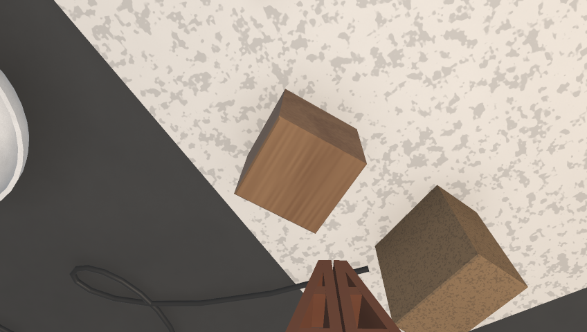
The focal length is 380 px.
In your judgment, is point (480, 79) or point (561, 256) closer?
point (480, 79)

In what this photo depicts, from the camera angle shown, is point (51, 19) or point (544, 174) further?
point (544, 174)

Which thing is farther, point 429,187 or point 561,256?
point 561,256

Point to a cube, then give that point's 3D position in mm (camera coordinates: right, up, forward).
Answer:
(301, 163), at (4, 1, 197)

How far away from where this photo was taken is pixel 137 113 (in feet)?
0.807

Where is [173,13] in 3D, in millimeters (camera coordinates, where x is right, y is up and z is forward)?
(-68, 86, 216)

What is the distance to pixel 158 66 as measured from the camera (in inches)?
9.04

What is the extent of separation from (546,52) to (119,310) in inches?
14.32

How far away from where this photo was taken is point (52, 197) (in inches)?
10.95

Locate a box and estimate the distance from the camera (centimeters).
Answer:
[444,268], 20.8 centimeters

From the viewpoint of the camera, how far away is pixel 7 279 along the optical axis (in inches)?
12.47

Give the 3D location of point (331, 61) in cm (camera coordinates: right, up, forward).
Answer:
(2.2, 6.1, 22.4)

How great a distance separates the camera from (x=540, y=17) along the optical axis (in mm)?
209

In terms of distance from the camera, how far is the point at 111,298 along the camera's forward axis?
1.025 ft

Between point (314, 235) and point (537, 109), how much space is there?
165 millimetres

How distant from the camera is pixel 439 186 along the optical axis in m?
0.257

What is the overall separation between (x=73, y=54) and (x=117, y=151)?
0.065 m

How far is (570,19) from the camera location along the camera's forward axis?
0.685 ft

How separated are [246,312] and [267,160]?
0.588 ft
